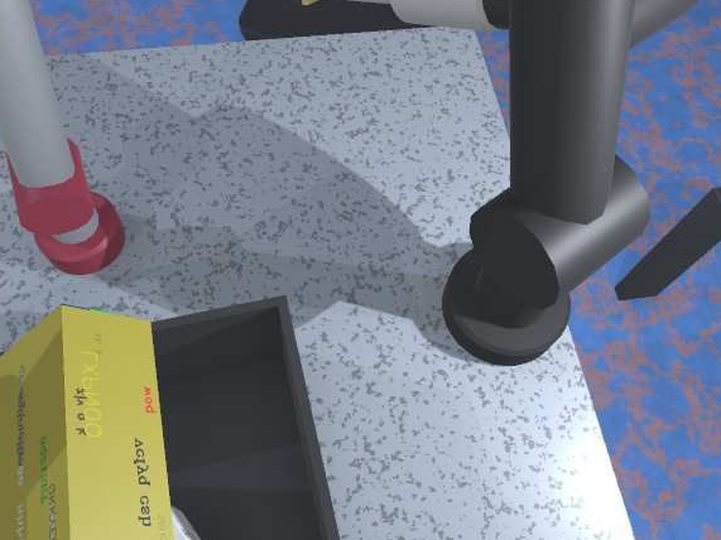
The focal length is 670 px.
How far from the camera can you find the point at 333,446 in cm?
55.1

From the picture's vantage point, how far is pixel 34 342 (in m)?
0.353

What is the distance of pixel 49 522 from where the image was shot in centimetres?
30.3

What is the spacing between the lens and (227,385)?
56.3 centimetres

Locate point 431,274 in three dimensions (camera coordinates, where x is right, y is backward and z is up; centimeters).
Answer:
(6.6, -62.5, -0.4)

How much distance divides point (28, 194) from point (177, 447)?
0.743ft

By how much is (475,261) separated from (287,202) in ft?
0.623

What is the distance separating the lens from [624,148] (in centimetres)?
180.4

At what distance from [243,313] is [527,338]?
9.60 inches

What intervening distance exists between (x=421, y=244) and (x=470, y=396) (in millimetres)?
151

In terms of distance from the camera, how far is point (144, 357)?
36.8 centimetres

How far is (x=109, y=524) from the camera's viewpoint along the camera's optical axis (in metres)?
0.306

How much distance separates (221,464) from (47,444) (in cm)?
23.0

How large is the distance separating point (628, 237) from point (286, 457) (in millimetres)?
309

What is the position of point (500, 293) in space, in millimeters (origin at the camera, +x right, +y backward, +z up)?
(110, -527, -18)

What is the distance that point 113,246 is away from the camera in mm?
591

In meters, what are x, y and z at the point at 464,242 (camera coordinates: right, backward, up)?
(0.099, -0.642, 0.026)

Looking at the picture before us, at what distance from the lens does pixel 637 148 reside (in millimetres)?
1807
